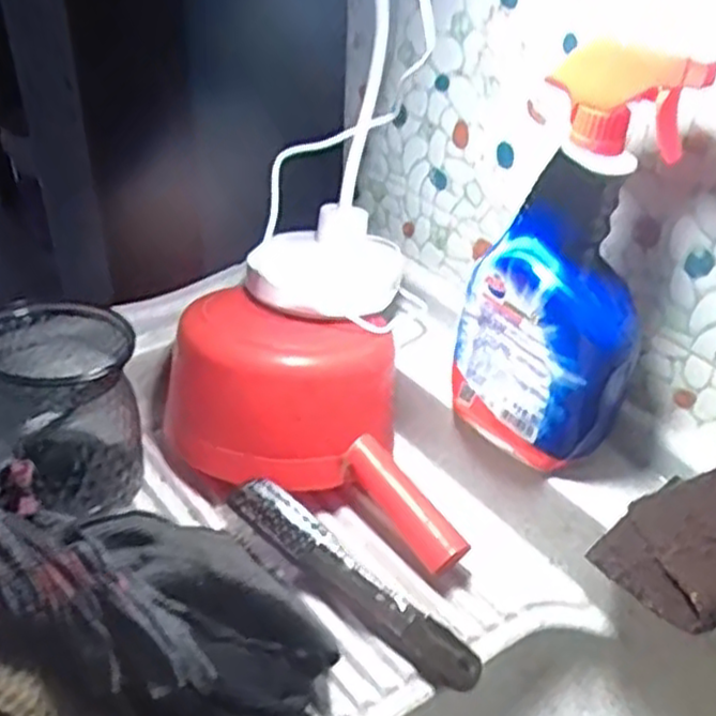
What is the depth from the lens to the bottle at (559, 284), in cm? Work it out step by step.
Opposite edges: (637, 44), (521, 463)
Physical size parallel to the image plane: about 28.3 cm
Size in the image = sqrt((637 - 521)^2 + (463 - 44)^2) = 435 px
Focal length: about 780 px
Depth = focal length * physical size / size in the image = 780 * 28.3 / 435 = 50.7 cm
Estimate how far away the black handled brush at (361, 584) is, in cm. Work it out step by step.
Opposite edges: (241, 486), (474, 686)
Physical size parallel to the image plane: about 20.9 cm
Size in the image = sqrt((474 - 241)^2 + (686 - 486)^2) = 307 px
Depth = focal length * physical size / size in the image = 780 * 20.9 / 307 = 53.1 cm
